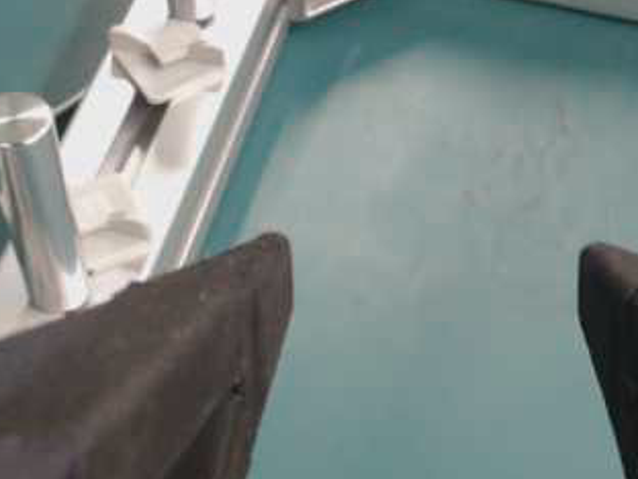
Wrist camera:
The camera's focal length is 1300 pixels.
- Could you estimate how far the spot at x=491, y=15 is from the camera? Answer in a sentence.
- The spot at x=491, y=15 is at a depth of 0.339 m.
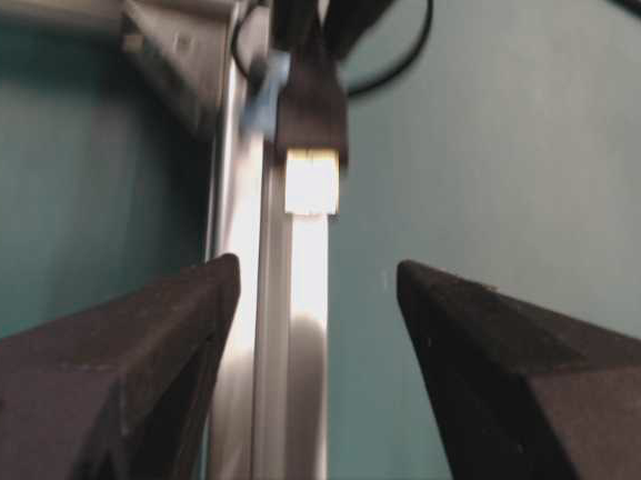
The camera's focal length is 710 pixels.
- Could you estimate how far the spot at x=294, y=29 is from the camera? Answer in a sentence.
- The spot at x=294, y=29 is at a depth of 0.161 m.
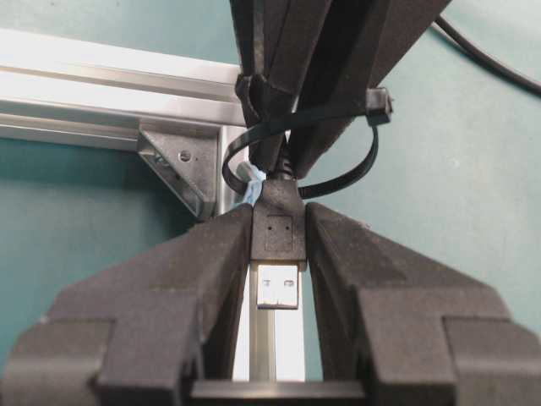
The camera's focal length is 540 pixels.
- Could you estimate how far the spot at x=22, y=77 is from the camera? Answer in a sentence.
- The spot at x=22, y=77 is at a depth of 0.190 m.
